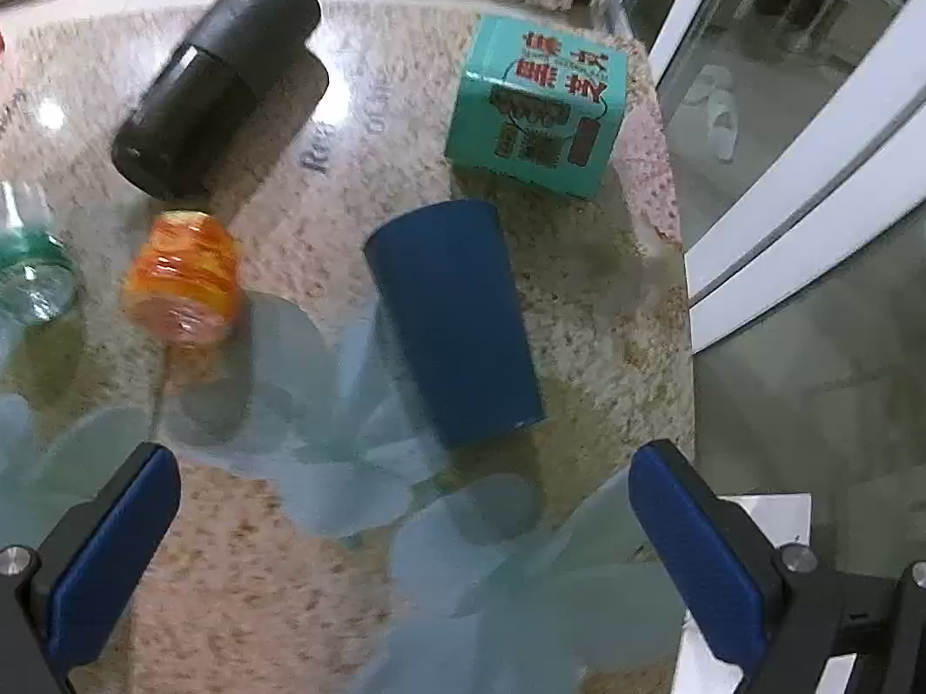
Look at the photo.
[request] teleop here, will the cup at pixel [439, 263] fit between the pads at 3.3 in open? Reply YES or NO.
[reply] YES
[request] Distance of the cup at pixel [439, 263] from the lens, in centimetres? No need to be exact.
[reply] 25
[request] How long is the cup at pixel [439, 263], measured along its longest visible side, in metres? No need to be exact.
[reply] 0.11
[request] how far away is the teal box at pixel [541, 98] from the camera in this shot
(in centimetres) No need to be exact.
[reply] 26
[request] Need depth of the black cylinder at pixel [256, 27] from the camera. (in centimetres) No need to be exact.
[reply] 31
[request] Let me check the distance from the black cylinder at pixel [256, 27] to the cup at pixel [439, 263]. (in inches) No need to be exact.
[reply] 8
